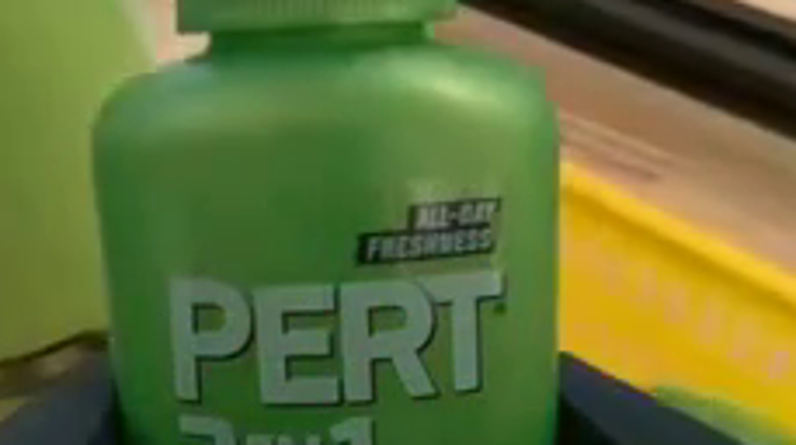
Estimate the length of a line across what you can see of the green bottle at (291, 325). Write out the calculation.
Real span ≈ 3.4 cm
Edges: (117, 326), (555, 324)
Apparent span = √((555 - 117)² + (326 - 324)²) = 438 px
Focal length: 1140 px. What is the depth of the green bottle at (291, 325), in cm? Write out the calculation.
Depth = focal length × real span / apparent span = 1140 × 3.4 / 438 = 8.8 cm
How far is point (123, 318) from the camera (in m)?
0.09
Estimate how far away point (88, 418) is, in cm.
8.8
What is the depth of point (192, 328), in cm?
8.4
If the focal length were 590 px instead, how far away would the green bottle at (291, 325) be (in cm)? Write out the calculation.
Depth = focal length × real span / apparent span = 590 × 3.4 / 438 = 4.6 cm
